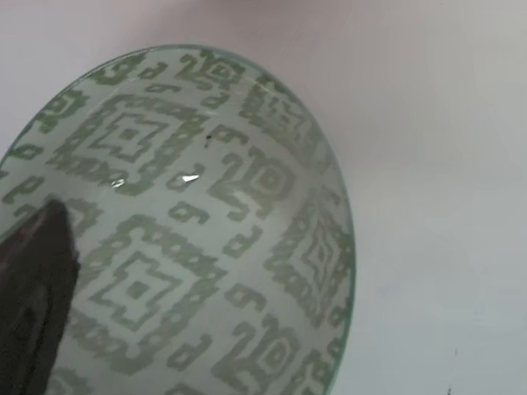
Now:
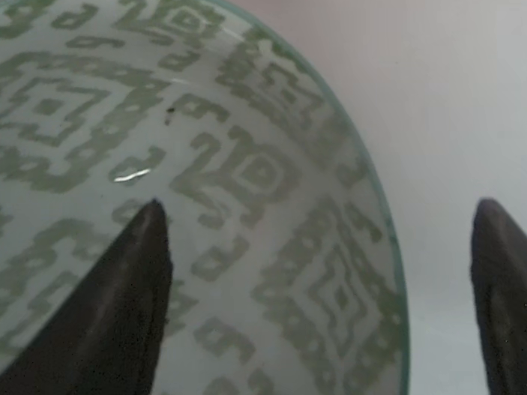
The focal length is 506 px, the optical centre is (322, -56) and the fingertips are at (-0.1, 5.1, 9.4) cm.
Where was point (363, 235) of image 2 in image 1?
[330, 203]
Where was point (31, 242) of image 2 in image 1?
[115, 229]
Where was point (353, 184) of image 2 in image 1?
[324, 172]
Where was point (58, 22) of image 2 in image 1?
[142, 74]
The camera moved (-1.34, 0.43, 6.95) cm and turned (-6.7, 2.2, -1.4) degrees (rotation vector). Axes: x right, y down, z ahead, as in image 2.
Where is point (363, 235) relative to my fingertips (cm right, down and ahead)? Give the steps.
Match in image 1: (330, 203)
Lens distortion: small
Without the rotation = (330, 203) rotated by (6.7, -2.2, 1.4) degrees = (305, 132)
Shift in y = 132 − 235 = -103 px
Pixels from centre = 132 − (-56) = 188 px
Depth = (focal length × move down − pixels from centre × move ahead) / shift = (506 × 0.43 − 188 × 6.95) / (-103) = (217.58 − 1306.6) / (-103) = -1089.02 / (-103) = 10.6 cm
Right of the camera ≈ 0.9 cm
Down from the camera ≈ 5.7 cm
Offset = (right, down, depth) − fingertips = (0.9, 5.7, 10.6) − (-0.1, 5.1, 9.4) = (1.0, 0.6, 1.2) cm
If I closed now, would that point be between the fingertips? maybe
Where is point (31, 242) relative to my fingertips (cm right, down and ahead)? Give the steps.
Match in image 1: (115, 229)
Lens distortion: small
Without the rotation = (115, 229) rotated by (6.7, -2.2, 1.4) degrees = (98, 154)
Shift in y = 154 − 242 = -88 px
Pixels from centre = 154 − (-56) = 210 px
Depth = (focal length × move down − pixels from centre × move ahead) / shift = (506 × 0.43 − 210 × 6.95) / (-88) = (217.58 − 1459.5) / (-88) = -1241.92 / (-88) = 14.1 cm
Right of the camera ≈ -8.1 cm
Down from the camera ≈ 7.8 cm
Offset = (right, down, depth) − fingertips = (-8.1, 7.8, 14.1) − (-0.1, 5.1, 9.4) = (-8.0, 2.7, 4.7) cm
If I closed now, would that point be between the fingertips? no
